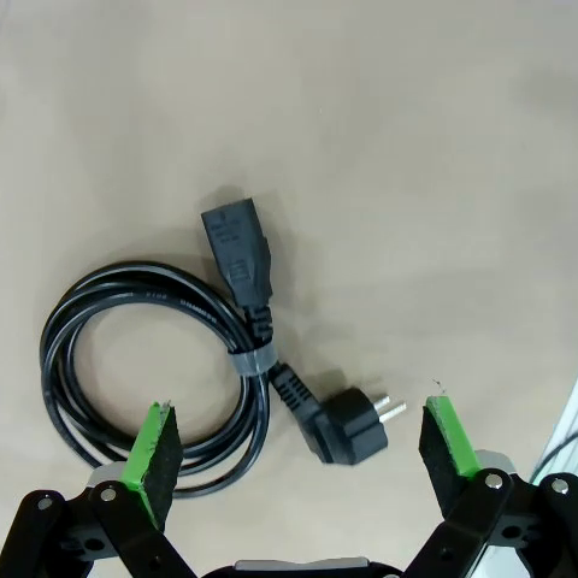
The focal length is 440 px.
Input: Distance of the block connector at <236, 247> from the lens? Roughly is fine.
Output: 7 in
Input: For the block connector at <236, 247>, is its width over 0.4 in? Reply YES or NO.
Output: YES
Input: Give the depth of the round-pin plug at <348, 424> relative to the camera. Roughly is fine.
Output: 8 in
